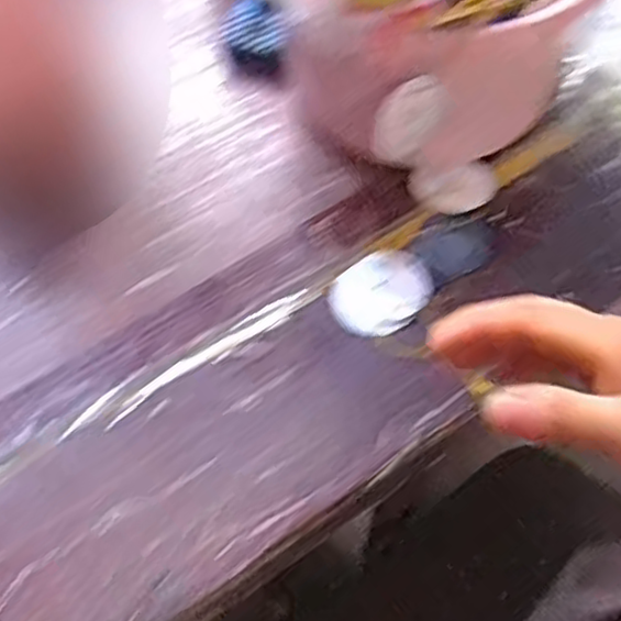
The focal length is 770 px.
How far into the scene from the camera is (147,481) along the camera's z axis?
444 millimetres

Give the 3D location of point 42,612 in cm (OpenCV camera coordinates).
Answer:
(-14.1, 16.0, 41.1)

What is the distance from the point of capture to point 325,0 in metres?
0.431

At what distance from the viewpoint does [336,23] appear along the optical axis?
0.438 meters

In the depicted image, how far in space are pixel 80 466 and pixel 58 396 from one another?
4.9 centimetres

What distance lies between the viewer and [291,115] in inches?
22.89

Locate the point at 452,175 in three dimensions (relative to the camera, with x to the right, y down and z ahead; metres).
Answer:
(0.101, -0.095, 0.546)

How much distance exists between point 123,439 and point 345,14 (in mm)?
274

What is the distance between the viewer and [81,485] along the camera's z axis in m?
0.446

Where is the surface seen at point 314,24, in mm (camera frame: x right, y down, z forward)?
(3, -161, 441)

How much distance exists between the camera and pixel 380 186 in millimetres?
543

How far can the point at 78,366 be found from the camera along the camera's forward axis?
484mm

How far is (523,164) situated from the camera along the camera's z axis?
565mm

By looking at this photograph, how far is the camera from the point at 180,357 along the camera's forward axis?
19.05 inches
